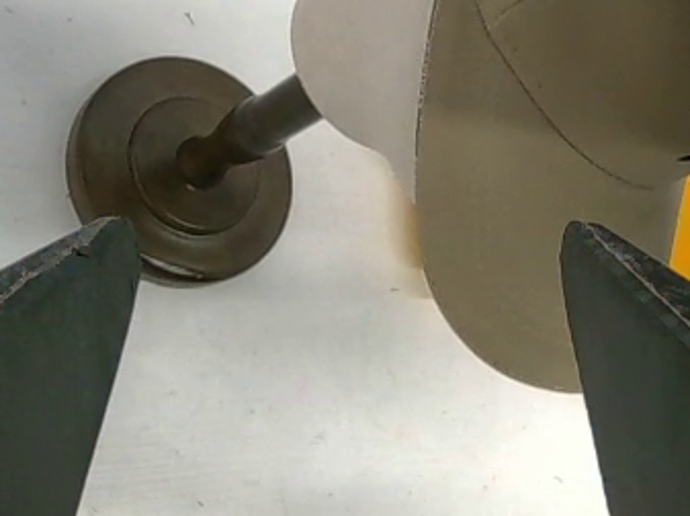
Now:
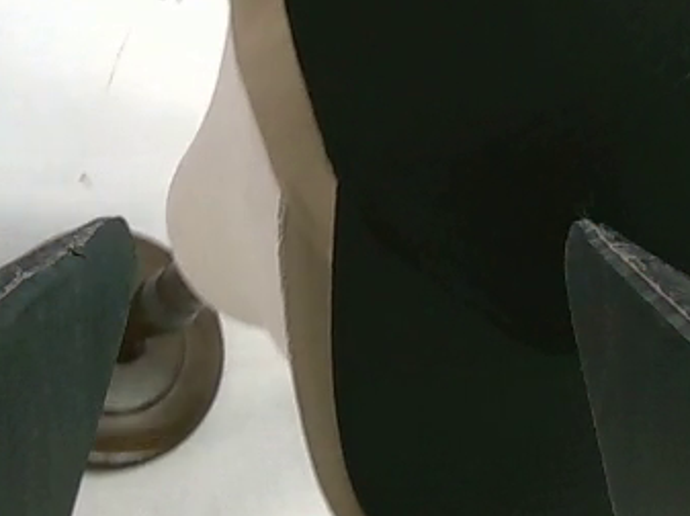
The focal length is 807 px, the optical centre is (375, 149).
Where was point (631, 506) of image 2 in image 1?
on the gripper
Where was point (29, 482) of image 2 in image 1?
on the gripper
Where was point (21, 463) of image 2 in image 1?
on the gripper
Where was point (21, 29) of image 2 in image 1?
out of view
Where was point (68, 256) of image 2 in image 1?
on the gripper
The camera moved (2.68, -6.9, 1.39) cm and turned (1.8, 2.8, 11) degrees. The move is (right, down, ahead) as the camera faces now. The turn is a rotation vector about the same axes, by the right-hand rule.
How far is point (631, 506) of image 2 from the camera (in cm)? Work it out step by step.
In image 1: it moves with the camera, so can't triangulate
Depth by eye ~ 11.2 cm
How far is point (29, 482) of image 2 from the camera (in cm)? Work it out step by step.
In image 1: it moves with the camera, so can't triangulate
Depth by eye ~ 10.7 cm
